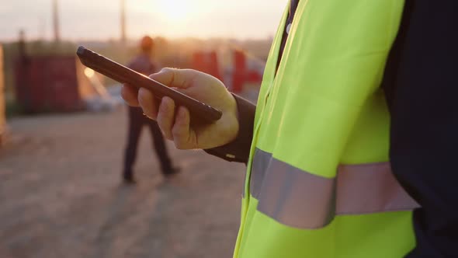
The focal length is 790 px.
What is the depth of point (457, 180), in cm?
89.7
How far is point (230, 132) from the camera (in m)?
1.361
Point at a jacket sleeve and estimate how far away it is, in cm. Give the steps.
Position in the image: (243, 136)
Endpoints: (230, 161), (250, 102)
Size in pixels = sqrt((250 - 230)^2 + (161 - 102)^2) = 62 px
True size: about 11.0 cm
Depth = focal length * true size / size in pixels = 790 * 11.0 / 62 = 140.2 cm
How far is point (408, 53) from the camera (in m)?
0.926
